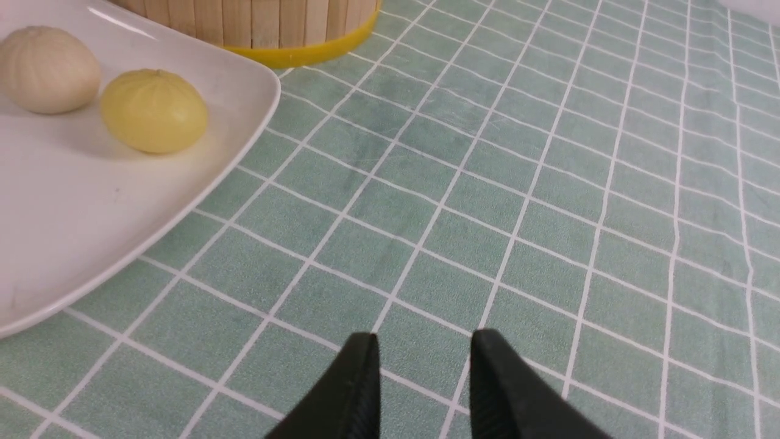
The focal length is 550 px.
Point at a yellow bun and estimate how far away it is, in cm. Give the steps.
Position in the image: (153, 105)
Edges: (154, 69), (154, 153)
Apparent size = 153 - 69 = 84 px
Physical size ≈ 4.5 cm
Depth = focal length * physical size / apparent size = 550 * 4.5 / 84 = 29.5 cm
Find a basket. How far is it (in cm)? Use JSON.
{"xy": [285, 32], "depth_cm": 38.7}
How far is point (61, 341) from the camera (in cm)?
23.9
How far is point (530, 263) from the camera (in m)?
0.322
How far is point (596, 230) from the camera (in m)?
0.352
